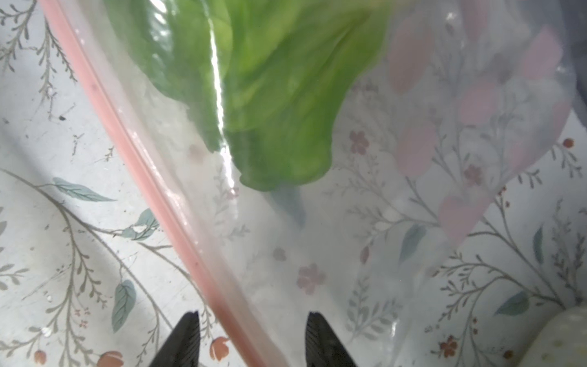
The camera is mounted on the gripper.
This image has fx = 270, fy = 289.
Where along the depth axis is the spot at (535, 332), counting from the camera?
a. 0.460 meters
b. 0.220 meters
b. 0.220 meters
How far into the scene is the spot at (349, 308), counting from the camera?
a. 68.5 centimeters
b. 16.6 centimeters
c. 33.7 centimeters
b. 16.6 centimeters
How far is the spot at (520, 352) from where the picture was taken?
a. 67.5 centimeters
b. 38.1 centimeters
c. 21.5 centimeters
c. 21.5 centimeters
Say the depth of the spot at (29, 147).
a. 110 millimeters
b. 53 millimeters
a. 110 millimeters
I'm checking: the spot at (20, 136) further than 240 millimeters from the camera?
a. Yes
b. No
b. No
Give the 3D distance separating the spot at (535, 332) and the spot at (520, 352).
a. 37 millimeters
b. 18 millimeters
b. 18 millimeters
